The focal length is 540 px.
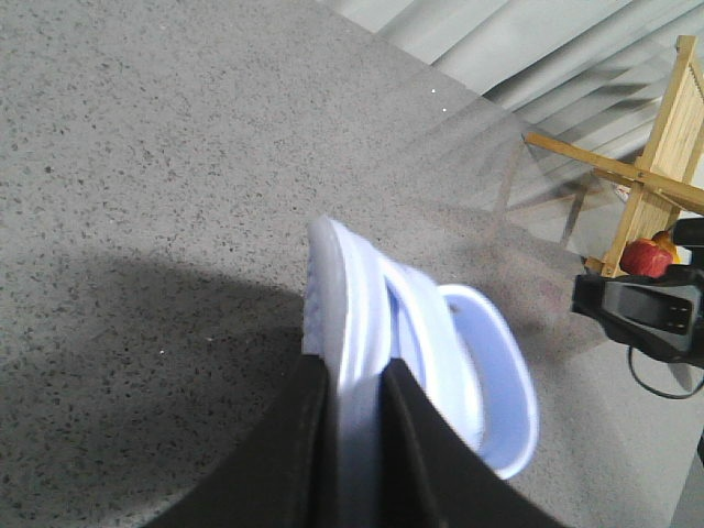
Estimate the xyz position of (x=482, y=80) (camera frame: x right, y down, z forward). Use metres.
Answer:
(0.192, -0.239, 0.807)

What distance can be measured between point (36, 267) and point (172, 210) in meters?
0.077

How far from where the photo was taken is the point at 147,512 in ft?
0.698

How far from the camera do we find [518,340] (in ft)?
1.850

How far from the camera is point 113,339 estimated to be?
230mm

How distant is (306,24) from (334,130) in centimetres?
10.9

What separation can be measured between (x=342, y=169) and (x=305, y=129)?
0.044 m

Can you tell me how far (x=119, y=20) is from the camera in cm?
30.9

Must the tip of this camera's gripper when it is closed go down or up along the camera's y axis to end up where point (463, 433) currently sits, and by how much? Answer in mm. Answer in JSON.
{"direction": "down", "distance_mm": 28}

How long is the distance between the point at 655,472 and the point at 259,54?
2.390 feet

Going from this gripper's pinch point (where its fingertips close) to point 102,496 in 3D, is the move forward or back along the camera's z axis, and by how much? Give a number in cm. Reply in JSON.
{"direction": "forward", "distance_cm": 8.6}

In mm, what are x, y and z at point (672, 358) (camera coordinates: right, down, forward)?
(223, 81, 381)

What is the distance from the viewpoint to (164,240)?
0.890ft

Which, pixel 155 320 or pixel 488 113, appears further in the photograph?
pixel 488 113

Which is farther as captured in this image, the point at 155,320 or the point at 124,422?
the point at 155,320

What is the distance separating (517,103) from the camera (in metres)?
0.952

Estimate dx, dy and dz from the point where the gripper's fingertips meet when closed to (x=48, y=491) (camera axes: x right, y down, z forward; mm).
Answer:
(-105, 53, 74)

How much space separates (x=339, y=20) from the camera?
541 mm

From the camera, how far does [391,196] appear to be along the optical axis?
476 millimetres

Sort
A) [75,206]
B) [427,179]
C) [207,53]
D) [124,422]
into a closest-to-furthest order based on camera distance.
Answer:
1. [124,422]
2. [75,206]
3. [207,53]
4. [427,179]

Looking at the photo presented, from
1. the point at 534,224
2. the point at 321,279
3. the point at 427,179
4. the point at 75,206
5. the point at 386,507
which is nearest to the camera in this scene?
the point at 386,507

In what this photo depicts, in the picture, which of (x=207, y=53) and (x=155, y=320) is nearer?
(x=155, y=320)

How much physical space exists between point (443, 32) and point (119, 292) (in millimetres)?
531

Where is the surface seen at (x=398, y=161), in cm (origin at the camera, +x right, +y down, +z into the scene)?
(4.4, -7.8, 51.8)

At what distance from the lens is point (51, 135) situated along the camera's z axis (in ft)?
0.811

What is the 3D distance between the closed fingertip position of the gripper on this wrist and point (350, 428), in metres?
0.018

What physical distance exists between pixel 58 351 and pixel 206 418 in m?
0.071
